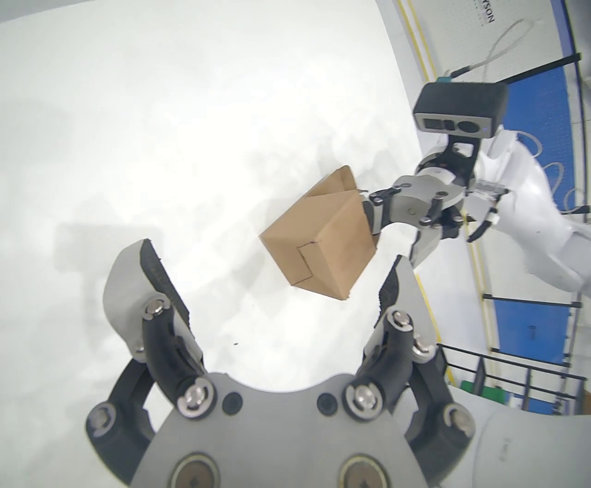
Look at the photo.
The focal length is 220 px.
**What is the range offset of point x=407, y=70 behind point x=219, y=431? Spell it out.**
One hundred ninety-two centimetres.

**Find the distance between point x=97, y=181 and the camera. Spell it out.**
Sixteen centimetres.

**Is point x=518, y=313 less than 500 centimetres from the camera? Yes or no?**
Yes.

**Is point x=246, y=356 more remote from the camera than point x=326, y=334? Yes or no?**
No.

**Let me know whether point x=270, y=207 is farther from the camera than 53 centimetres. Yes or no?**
No.

